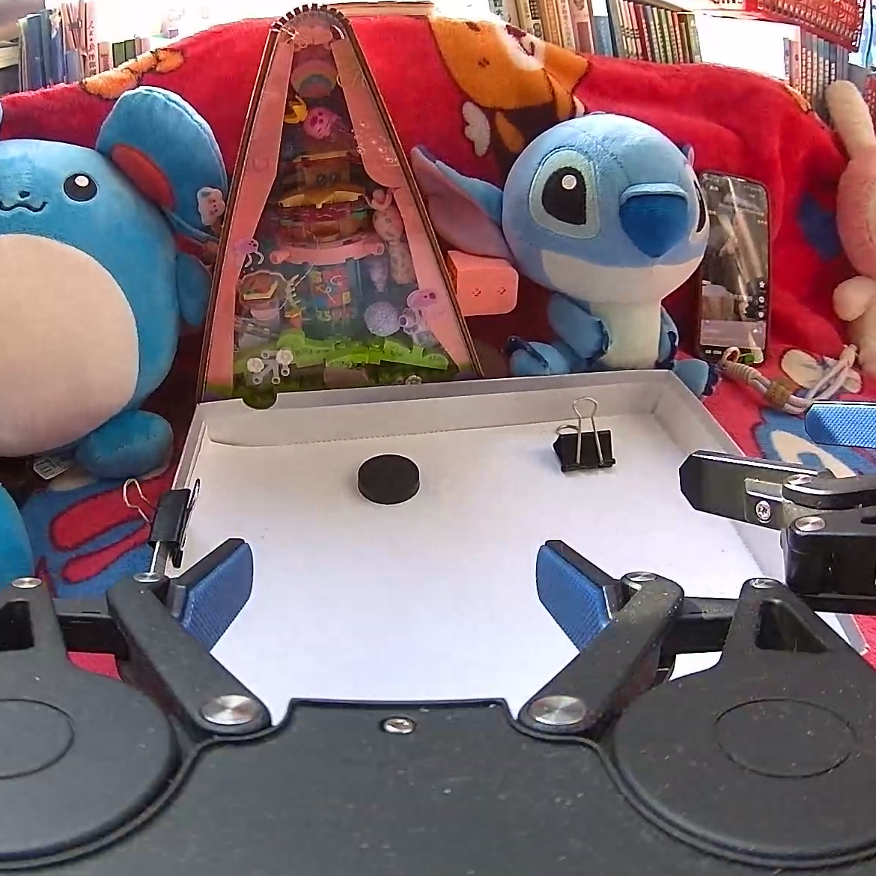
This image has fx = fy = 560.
- With only rightward moves allowed in the camera's view, which of the black binder clip at column 585, row 446 or the phone at column 733, row 262 should be moved to close the gap between them?
- the black binder clip
- In image coordinates where y increases downward, which object has the bigger y value: the phone at column 733, row 262 or the black binder clip at column 585, row 446?
- the black binder clip
- Reading the picture like a line of English text, which of the phone at column 733, row 262 or the black binder clip at column 585, row 446 would you reach first?
- the black binder clip
- From the camera's view, the space between the blue big-eared plush at column 612, row 248 and the black round disc at column 388, row 479 lies on which side of the blue big-eared plush at column 612, row 248, left or right?
- left
- An instruction says 'move ___ from the black round disc at column 388, row 479 to reach the round blue plush at column 20, row 292' in the camera's view. Which word would make it wrong, right or left?
- right
